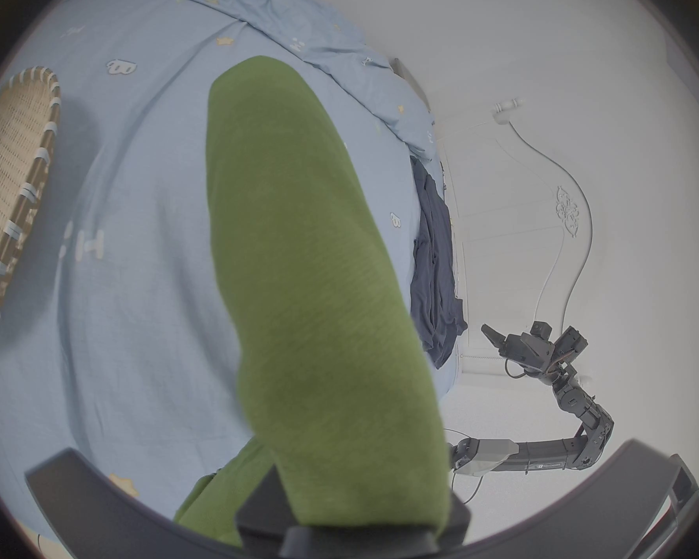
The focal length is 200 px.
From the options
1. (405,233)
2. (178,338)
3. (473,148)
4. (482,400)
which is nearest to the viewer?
(178,338)

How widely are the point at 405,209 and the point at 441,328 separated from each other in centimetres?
41.4

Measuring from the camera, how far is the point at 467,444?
38.3 centimetres

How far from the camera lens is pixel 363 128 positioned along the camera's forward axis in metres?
0.454

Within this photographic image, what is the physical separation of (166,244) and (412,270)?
1.699ft

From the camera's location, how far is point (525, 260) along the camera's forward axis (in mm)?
691

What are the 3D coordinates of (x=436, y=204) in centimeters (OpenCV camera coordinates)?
(34.1, -29.8, 74.5)

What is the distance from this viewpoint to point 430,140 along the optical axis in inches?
27.29

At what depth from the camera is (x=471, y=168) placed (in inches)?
34.85

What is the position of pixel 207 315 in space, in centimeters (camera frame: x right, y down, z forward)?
(-14.7, 3.6, 18.2)

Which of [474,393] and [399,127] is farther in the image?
[474,393]

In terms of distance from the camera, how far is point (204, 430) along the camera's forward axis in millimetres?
153

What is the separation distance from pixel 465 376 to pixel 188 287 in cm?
102.3

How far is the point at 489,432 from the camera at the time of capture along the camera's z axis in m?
0.654

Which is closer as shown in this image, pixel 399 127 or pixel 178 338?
pixel 178 338

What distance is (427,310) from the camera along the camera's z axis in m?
0.534

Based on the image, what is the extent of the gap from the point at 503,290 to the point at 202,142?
1029mm

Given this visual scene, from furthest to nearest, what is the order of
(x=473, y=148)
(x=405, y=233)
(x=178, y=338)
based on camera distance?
(x=473, y=148)
(x=405, y=233)
(x=178, y=338)

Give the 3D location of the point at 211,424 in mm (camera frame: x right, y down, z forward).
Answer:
(-149, 154, 160)

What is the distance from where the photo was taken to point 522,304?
679 mm

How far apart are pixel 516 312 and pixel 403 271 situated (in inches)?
24.38

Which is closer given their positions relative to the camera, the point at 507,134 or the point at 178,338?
the point at 178,338
